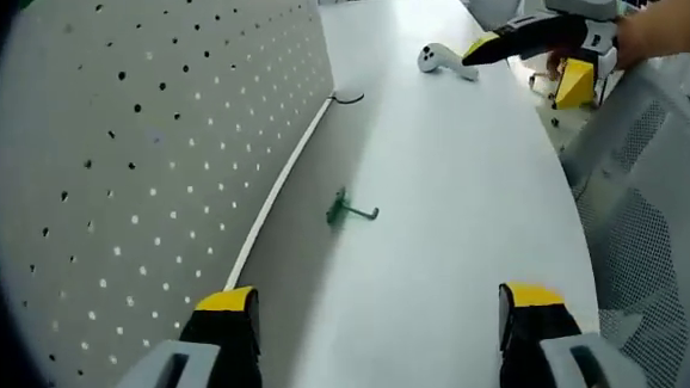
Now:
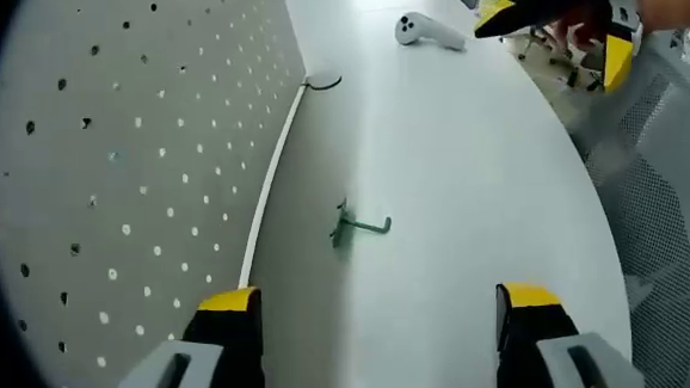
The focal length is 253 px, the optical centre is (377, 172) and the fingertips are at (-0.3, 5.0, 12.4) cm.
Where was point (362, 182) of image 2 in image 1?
[363, 175]
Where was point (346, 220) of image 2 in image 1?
[342, 204]
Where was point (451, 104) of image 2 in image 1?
[454, 126]
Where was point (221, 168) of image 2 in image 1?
[238, 165]
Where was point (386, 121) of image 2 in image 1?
[394, 133]
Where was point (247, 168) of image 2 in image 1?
[261, 170]
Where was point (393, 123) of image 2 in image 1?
[399, 136]
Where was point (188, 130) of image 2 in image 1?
[214, 130]
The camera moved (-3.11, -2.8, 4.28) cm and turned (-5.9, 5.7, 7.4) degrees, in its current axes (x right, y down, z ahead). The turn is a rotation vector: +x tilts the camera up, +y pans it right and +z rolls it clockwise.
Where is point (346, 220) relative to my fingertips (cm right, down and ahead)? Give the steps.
Same point in image 1: (342, 204)
Lens distortion: small
Without the rotation = (342, 204) rotated by (5.9, -5.7, -7.4) degrees = (319, 184)
Shift in y = 184 − 220 = -36 px
Pixels from centre = 184 − 172 = 12 px
Depth = (focal length × move down − pixels from centre × move ahead) ÷ shift = (253 × (-2.8) − 12 × 4.28) ÷ (-36) = (-708.4 − 51.36) ÷ (-36) = -759.76 ÷ (-36) = 21.1 cm
Right of the camera = (x − centre x) × depth ÷ focal length = (346 − 377) × 21.1 ÷ 253 = -2.6 cm
Down from the camera = (y − centre y) × depth ÷ focal length = (220 − 172) × 21.1 ÷ 253 = 4.0 cm
Offset = (right, down, depth) − fingertips = (-2.6, 4.0, 21.1) − (-0.3, 5.0, 12.4) = (-2.3, -1.0, 8.7) cm
Between the fingers? no
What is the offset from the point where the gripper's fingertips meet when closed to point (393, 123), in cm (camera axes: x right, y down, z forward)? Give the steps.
Same point in image 1: (399, 136)
Lens distortion: small
Without the rotation = (399, 136) rotated by (5.9, -5.7, -7.4) degrees = (367, 108)
Shift in x = 367 − 393 = -26 px
Pixels from centre = 367 − 377 = -10 px
Depth = (focal length × move right − pixels from centre × move ahead) ÷ shift = (253 × (-3.11) − (-10) × 4.28) ÷ (-26) = (-786.83 − (-42.8)) ÷ (-26) = -744.03 ÷ (-26) = 28.6 cm
Right of the camera = (x − centre x) × depth ÷ focal length = (393 − 377) × 28.6 ÷ 253 = 1.8 cm
Down from the camera = (y − centre y) × depth ÷ focal length = (123 − 172) × 28.6 ÷ 253 = -5.5 cm
Offset = (right, down, depth) − fingertips = (1.8, -5.5, 28.6) − (-0.3, 5.0, 12.4) = (2.1, -10.5, 16.2) cm
Between the fingers? no
